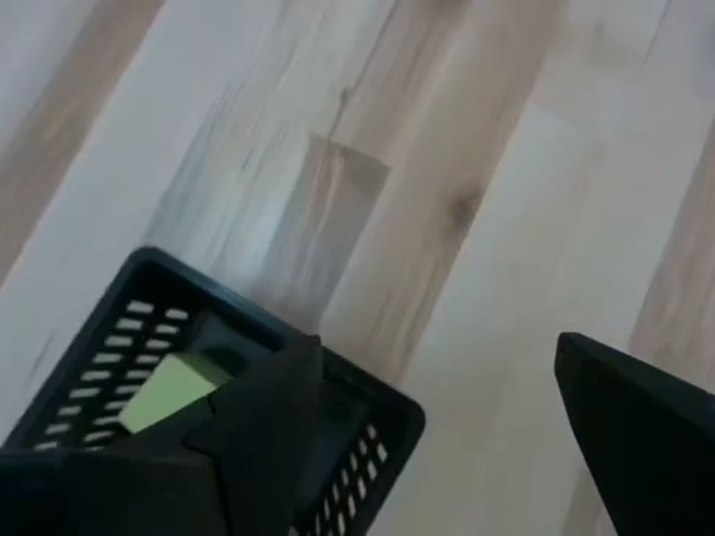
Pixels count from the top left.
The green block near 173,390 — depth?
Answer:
Estimated at 179 mm.
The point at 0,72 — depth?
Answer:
Estimated at 232 mm.
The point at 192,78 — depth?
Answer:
Estimated at 230 mm.
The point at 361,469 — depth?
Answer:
Estimated at 178 mm.
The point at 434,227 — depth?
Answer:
Estimated at 219 mm.
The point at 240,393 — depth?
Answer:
Estimated at 77 mm.
